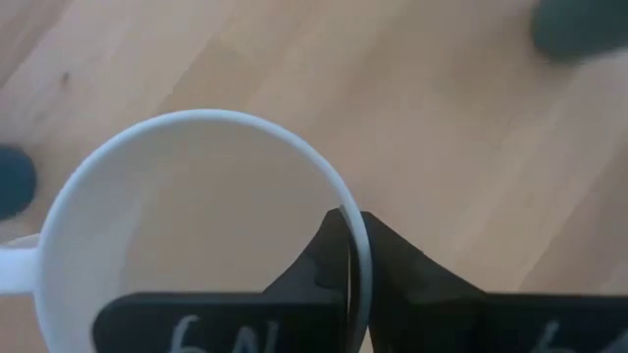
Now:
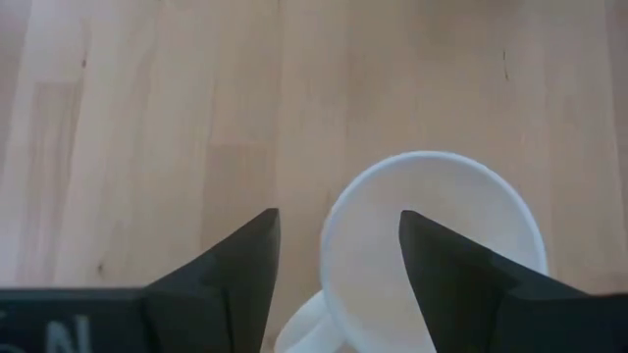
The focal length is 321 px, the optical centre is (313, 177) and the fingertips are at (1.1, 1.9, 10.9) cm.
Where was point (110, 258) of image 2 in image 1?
[77, 77]
